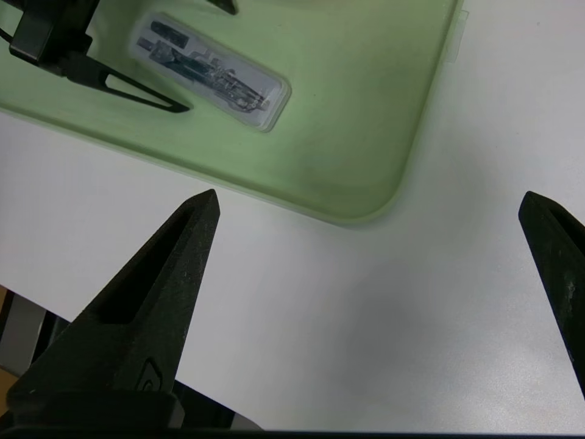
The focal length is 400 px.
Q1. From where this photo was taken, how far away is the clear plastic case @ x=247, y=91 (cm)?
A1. 25.5

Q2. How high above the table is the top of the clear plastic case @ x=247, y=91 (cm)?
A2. 1.6

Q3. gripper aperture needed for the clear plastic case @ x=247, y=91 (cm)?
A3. 3.6

